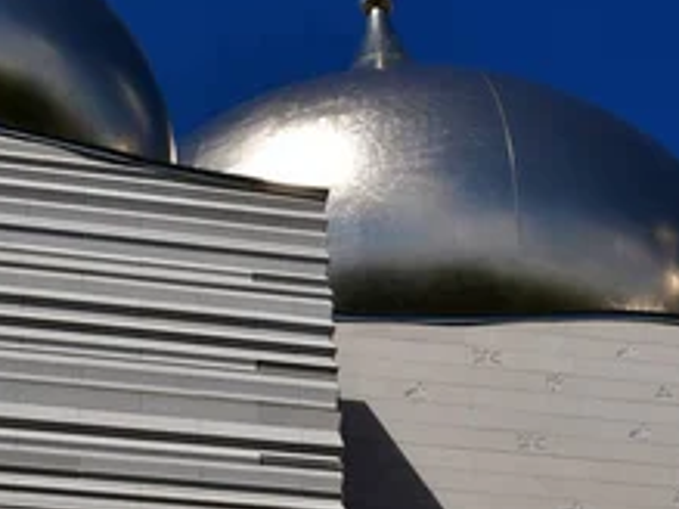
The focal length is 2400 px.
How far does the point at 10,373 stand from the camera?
14.6 metres

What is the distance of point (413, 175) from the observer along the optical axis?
63.3 ft

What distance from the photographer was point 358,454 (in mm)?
16733

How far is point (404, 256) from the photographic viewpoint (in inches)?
745

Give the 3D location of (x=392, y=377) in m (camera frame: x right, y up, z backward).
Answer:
(0.38, -0.88, -17.27)

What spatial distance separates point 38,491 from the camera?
14.0 m

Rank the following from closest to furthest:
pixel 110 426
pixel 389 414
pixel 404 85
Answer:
pixel 110 426 < pixel 389 414 < pixel 404 85

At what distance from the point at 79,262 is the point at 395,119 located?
524 centimetres

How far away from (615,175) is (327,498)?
612cm

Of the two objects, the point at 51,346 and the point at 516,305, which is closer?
the point at 51,346

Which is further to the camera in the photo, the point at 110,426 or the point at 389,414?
the point at 389,414

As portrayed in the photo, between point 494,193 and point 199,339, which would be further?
point 494,193

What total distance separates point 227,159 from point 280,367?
217 inches

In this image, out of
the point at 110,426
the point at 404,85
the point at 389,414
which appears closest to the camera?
the point at 110,426

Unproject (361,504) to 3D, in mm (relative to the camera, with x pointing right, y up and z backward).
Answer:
(149, -1703, -16423)

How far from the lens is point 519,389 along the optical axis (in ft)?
57.3

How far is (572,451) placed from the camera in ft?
56.6

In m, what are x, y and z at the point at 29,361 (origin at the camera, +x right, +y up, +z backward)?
(-1.88, -0.65, -14.64)

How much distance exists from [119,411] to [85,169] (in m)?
1.98

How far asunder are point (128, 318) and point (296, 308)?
1126 millimetres

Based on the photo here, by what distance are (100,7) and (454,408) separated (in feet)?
13.8

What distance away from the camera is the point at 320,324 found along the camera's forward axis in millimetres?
15495

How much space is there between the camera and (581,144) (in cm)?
1992
